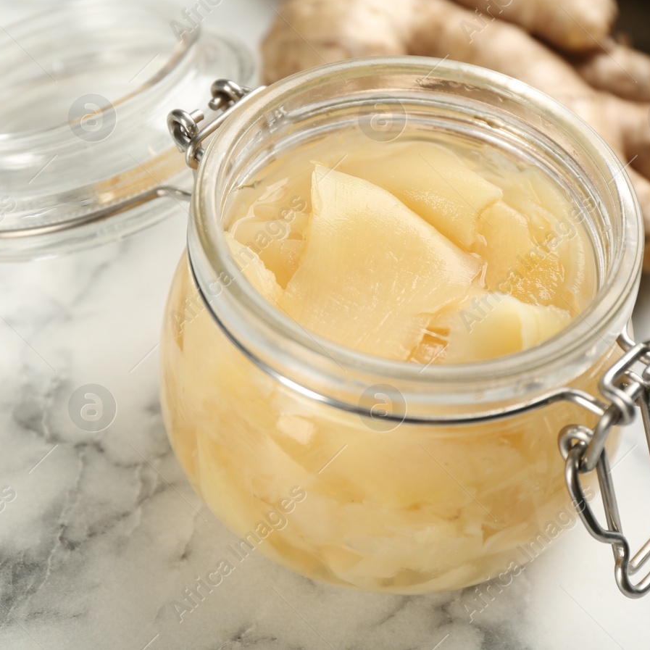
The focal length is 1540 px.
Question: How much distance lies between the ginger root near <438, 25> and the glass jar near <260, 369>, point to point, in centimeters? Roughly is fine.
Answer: Roughly 17 centimeters in a straight line.

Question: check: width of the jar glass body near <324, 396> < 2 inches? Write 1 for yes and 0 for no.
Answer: 0

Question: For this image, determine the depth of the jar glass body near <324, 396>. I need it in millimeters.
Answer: Roughly 271 millimeters.

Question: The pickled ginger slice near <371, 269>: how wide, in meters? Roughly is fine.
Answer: I'd say 0.03 meters.

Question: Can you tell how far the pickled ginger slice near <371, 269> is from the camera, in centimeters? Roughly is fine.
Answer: Estimated at 29 centimeters.

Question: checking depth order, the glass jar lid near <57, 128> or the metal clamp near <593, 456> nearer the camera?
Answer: the metal clamp

